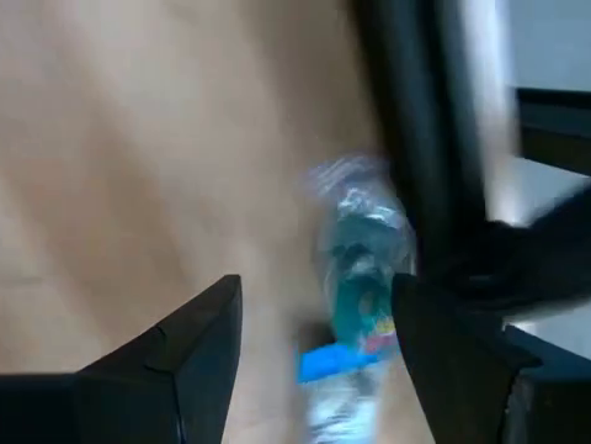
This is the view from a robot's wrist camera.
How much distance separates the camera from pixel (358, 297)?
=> 5 in
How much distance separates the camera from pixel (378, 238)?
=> 5 in
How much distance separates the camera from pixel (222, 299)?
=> 3 in
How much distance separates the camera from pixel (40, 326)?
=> 4 in
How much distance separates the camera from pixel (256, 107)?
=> 4 in
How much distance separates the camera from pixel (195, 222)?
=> 4 in
